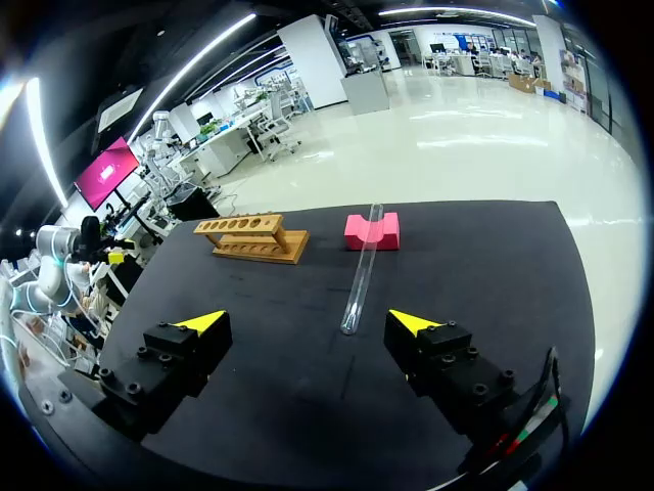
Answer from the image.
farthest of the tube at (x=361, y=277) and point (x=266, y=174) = point (x=266, y=174)
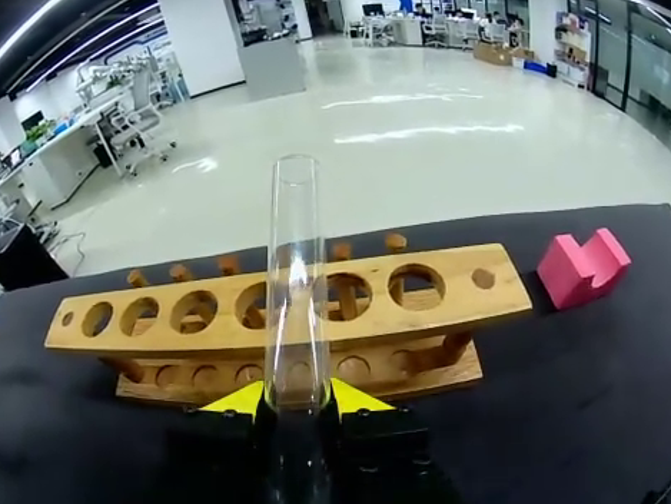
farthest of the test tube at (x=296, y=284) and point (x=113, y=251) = point (x=113, y=251)
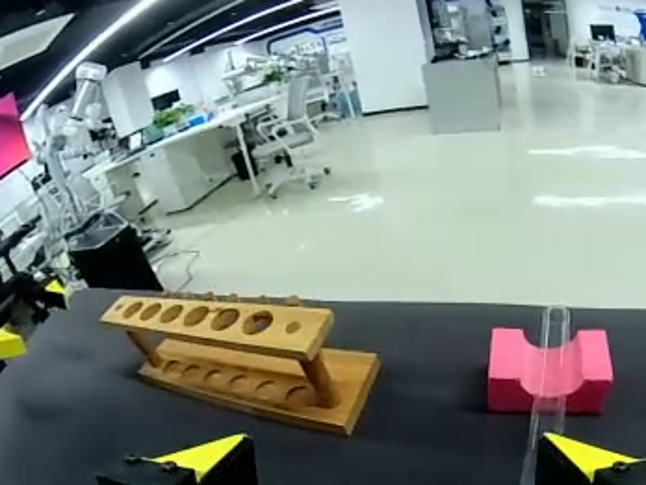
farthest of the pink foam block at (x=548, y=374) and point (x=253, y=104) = point (x=253, y=104)
